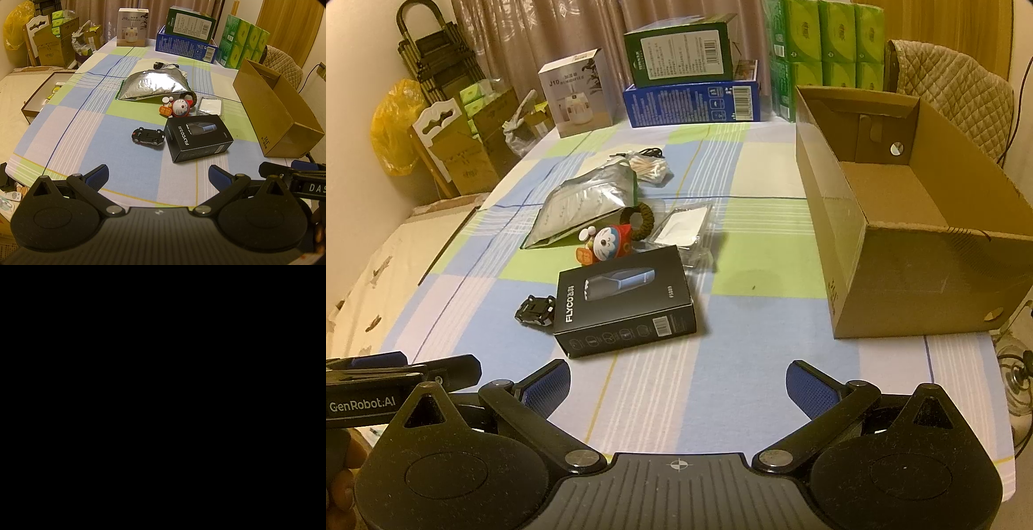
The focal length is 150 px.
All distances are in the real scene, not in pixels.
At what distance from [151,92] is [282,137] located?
334 mm

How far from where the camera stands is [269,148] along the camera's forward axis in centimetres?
30.5

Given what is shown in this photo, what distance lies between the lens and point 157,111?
373mm

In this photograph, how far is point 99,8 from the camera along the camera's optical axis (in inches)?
46.74

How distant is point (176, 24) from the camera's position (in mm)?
545

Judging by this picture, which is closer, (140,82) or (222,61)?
(140,82)

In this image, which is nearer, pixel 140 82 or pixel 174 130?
pixel 174 130

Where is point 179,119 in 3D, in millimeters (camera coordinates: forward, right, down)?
(302, 41, -21)

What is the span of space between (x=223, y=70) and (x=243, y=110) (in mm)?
272

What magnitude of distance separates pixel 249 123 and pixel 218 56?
0.434 m

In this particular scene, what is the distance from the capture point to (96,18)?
4.123 feet

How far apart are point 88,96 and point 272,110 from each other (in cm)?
48.4

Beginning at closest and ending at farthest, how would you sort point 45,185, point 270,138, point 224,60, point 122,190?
point 45,185 < point 122,190 < point 270,138 < point 224,60

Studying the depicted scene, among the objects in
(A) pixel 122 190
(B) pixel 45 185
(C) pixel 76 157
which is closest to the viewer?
(B) pixel 45 185

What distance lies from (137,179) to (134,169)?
2.1cm

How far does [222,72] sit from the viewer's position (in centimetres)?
59.9

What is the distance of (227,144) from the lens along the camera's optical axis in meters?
0.290

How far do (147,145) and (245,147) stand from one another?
0.807 feet

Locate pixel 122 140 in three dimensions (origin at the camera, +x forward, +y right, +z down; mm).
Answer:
(306, -75, 22)

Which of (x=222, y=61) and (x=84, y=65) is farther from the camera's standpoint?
(x=222, y=61)

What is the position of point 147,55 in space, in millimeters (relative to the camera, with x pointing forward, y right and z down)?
(581, -48, -306)

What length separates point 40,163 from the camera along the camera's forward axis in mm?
234

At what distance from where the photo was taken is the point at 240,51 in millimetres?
554
